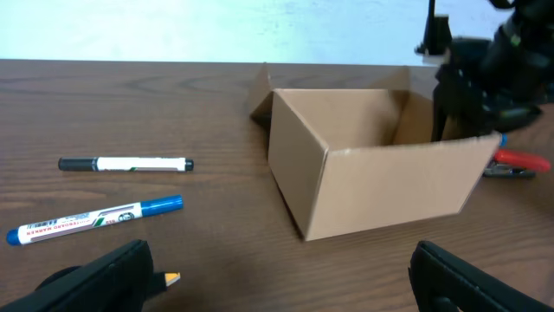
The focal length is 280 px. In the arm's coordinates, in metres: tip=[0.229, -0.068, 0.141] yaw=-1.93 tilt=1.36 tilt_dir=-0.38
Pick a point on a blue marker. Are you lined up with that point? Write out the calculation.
Blue marker: at (45, 230)
Where the gripper would land if lowered straight down: below the image
Error right in the image ≈ -0.181 m
Error up in the image ≈ 0.092 m
Image right, in the arm's axes = (cos(yaw), sin(yaw)) = (cos(-1.93), sin(-1.93)) = (-0.352, -0.936)
Image up, in the arm's axes = (-sin(yaw), cos(yaw)) = (0.936, -0.352)
Move = error right * image right + error up * image up = -0.181 * (-0.352, -0.936) + 0.092 * (0.936, -0.352) = (0.150, 0.137) m
Target = tip + move = (0.229, -0.068) + (0.150, 0.137) = (0.379, 0.069) m
Length of the move = sqrt(0.150^2 + 0.137^2) = 0.203 m
Lined up (within 0.02 m)? 0.203 >= 0.02, so no
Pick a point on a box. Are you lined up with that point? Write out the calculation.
Box: at (366, 178)
Where the gripper would land if lowered straight down: below the image
Error right in the image ≈ 0.086 m
Error up in the image ≈ 0.124 m
Image right, in the arm's axes = (cos(yaw), sin(yaw)) = (cos(-1.93), sin(-1.93)) = (-0.352, -0.936)
Image up, in the arm's axes = (-sin(yaw), cos(yaw)) = (0.936, -0.352)
Move = error right * image right + error up * image up = 0.086 * (-0.352, -0.936) + 0.124 * (0.936, -0.352) = (0.086, -0.124) m
Target = tip + move = (0.229, -0.068) + (0.086, -0.124) = (0.315, -0.192) m
Length of the move = sqrt(0.086^2 + (-0.124)^2) = 0.151 m
Lined up (within 0.02 m)? 0.151 >= 0.02, so no
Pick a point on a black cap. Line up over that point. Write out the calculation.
Black cap: at (83, 164)
Where the gripper would land if lowered straight down: below the image
Error right in the image ≈ -0.196 m
Error up in the image ≈ 0.177 m
Image right, in the arm's axes = (cos(yaw), sin(yaw)) = (cos(-1.93), sin(-1.93)) = (-0.352, -0.936)
Image up, in the arm's axes = (-sin(yaw), cos(yaw)) = (0.936, -0.352)
Move = error right * image right + error up * image up = -0.196 * (-0.352, -0.936) + 0.177 * (0.936, -0.352) = (0.235, 0.121) m
Target = tip + move = (0.229, -0.068) + (0.235, 0.121) = (0.464, 0.053) m
Length of the move = sqrt(0.235^2 + 0.121^2) = 0.264 m
Already lined up (within 0.02 m)? 0.264 >= 0.02, so no
